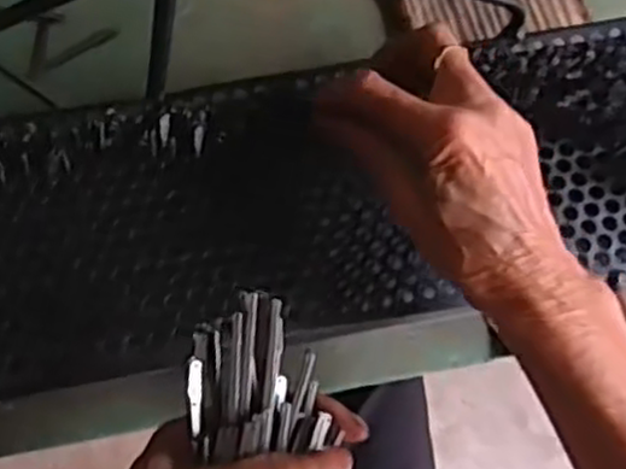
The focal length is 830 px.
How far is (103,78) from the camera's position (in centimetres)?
51.5

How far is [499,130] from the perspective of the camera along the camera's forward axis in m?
0.396

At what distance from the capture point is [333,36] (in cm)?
55.7

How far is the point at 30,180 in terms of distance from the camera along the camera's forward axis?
1.372ft

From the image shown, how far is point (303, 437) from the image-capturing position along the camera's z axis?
370mm

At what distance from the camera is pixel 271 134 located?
455 mm

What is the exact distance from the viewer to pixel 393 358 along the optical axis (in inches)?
19.97

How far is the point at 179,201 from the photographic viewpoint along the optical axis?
43.8 centimetres
